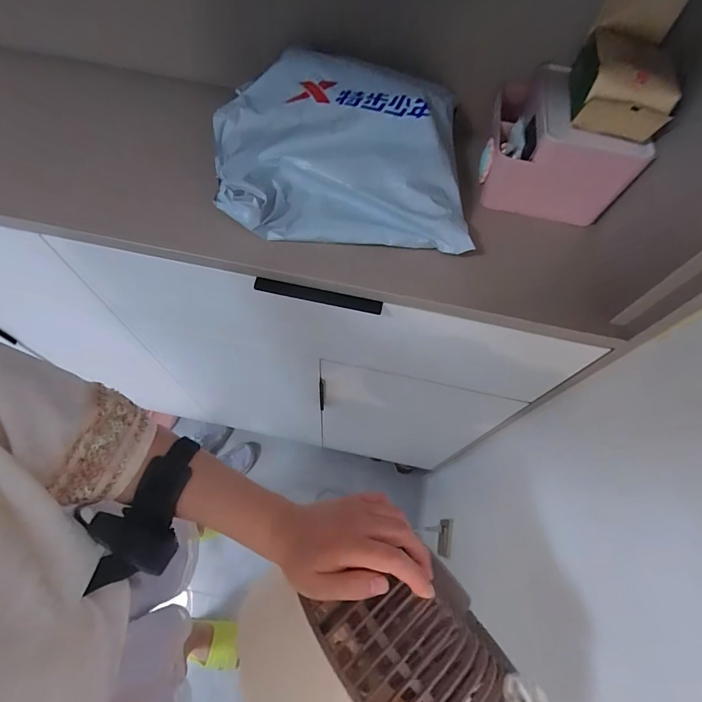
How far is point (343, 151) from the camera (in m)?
0.390
